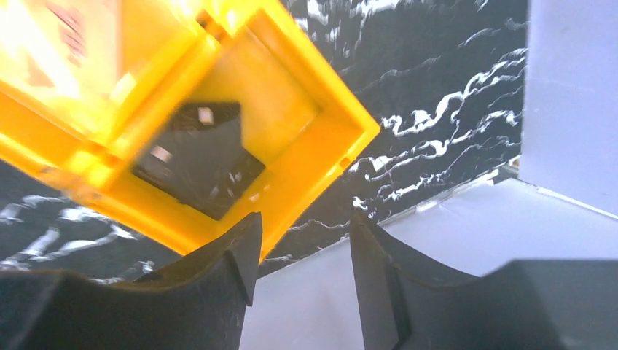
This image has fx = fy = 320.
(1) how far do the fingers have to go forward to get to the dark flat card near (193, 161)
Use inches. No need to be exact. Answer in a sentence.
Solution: Looking down the gripper's axis, the fingertips are behind the dark flat card near (193, 161) by 4 in.
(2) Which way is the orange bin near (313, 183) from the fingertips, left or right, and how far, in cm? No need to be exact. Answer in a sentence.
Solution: To be in line with the orange bin near (313, 183), the fingertips should slide 1 cm right.
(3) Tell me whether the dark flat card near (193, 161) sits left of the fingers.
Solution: yes
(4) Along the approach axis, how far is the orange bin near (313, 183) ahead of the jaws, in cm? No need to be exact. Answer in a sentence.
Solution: Along the tool axis, the orange bin near (313, 183) sits beyond the tool tip by 6 cm.
